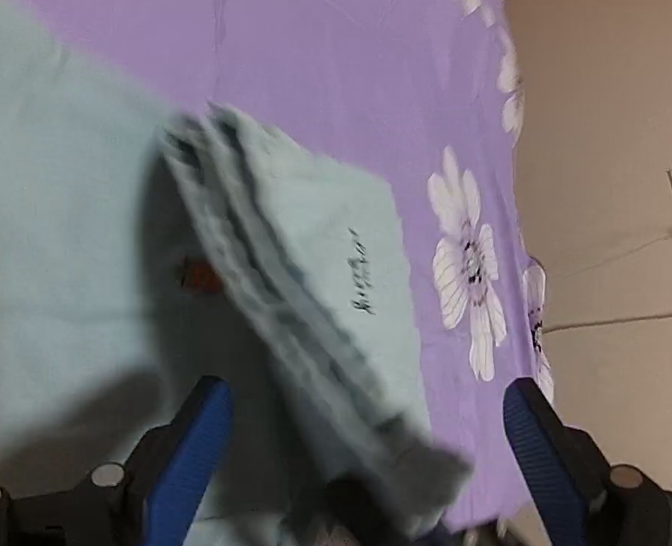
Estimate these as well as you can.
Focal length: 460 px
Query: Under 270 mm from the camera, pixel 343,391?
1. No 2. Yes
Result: 2.
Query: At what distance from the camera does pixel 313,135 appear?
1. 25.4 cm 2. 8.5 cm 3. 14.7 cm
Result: 1.
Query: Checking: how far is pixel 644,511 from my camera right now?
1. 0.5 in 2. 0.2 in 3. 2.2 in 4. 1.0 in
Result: 3.
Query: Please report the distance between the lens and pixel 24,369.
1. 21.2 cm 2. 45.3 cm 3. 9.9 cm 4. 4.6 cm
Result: 3.
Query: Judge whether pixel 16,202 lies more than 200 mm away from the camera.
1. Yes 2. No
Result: 2.
